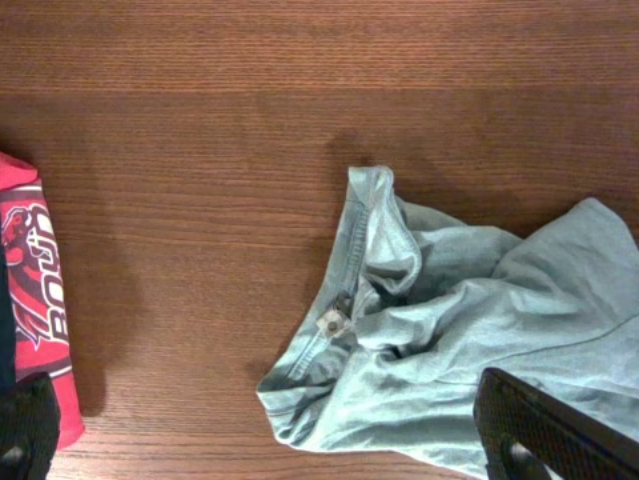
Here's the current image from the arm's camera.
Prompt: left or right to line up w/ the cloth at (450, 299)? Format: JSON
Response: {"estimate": "right"}

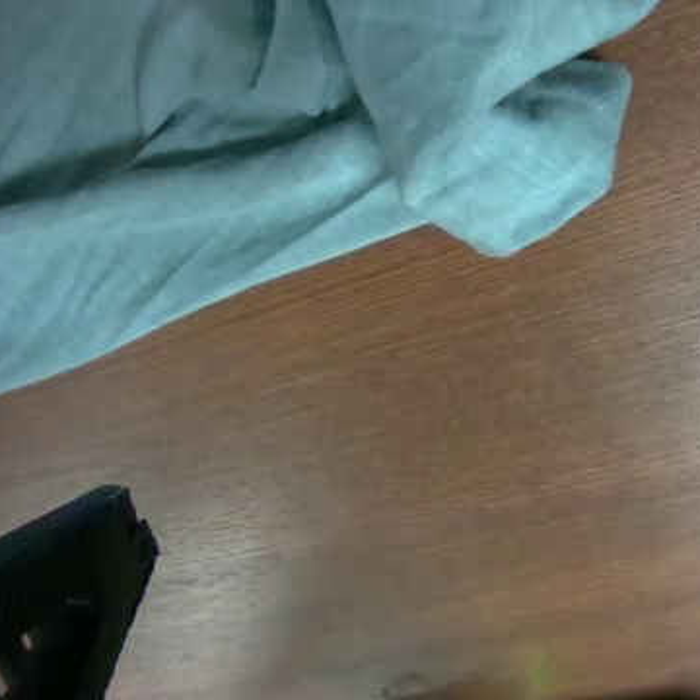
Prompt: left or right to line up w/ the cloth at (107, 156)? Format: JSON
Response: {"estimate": "left"}

